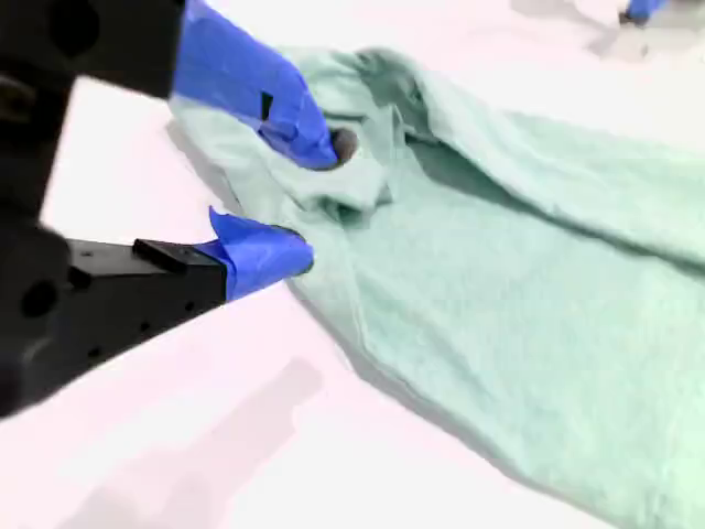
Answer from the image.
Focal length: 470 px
Prompt: How far back from the lens is the spot at pixel column 440, row 127 (inches)? Digits only.
Response: 8.7

Prompt: Straight-line distance, the spot at pixel column 653, row 364 to the spot at pixel column 616, row 376 (inches)? Digits only.
Response: 0.5

Prompt: is the spot at pixel column 653, row 364 closer than 5 inches to the camera
Yes or no?
Response: no

Prompt: What's the distance from my viewpoint to the spot at pixel column 616, row 376 (inches)? Digits only.
Response: 6.3

Prompt: Can you estimate how far the spot at pixel column 631, row 219 is from the spot at pixel column 545, row 339 (inches)? Digits only.
Response: 2.9

